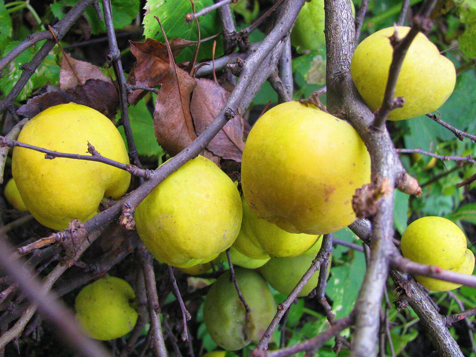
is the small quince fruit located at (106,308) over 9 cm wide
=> Nope.
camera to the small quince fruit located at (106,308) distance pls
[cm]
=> 26.7 cm.
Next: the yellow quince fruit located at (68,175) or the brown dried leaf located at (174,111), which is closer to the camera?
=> The yellow quince fruit.
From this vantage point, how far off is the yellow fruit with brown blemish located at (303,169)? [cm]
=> 17.0 cm.
